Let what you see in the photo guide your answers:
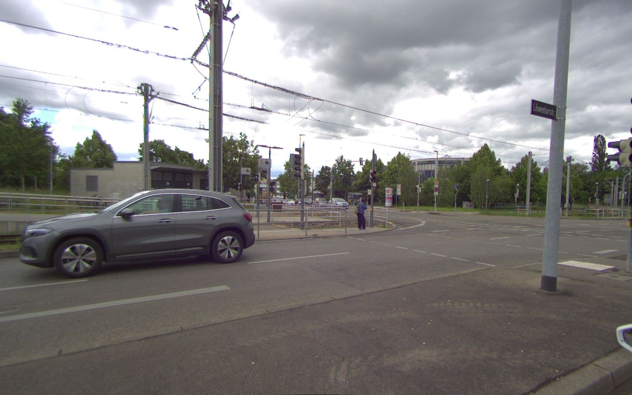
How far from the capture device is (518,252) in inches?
361

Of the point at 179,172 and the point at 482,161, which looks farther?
the point at 482,161

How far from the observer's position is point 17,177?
31.0m

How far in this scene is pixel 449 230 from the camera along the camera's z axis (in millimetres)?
15606

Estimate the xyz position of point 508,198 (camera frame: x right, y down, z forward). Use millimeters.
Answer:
(45288, -224, 77149)

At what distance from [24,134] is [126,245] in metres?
27.5

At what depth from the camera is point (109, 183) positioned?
91.0 ft

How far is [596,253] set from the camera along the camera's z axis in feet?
29.5

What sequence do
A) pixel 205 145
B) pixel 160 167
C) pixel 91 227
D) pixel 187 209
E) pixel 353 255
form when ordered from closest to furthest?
1. pixel 91 227
2. pixel 187 209
3. pixel 353 255
4. pixel 205 145
5. pixel 160 167

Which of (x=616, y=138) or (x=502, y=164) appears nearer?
(x=616, y=138)

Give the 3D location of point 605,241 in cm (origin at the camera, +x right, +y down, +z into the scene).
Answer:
(1071, 149, 1209)

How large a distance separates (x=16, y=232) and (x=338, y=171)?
6760 centimetres

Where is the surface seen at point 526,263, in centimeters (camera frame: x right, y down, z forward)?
(473, 140, 737)

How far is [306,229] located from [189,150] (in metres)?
53.2

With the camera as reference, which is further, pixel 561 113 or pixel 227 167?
pixel 227 167

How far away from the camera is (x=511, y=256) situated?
851 centimetres

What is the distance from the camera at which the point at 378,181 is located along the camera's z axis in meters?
76.2

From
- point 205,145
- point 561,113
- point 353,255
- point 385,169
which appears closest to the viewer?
point 561,113

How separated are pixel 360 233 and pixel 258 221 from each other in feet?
20.9

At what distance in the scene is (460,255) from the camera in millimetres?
8522

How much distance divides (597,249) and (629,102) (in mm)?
5088

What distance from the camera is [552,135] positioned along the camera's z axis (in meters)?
4.89

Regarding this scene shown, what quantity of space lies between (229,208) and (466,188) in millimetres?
66737
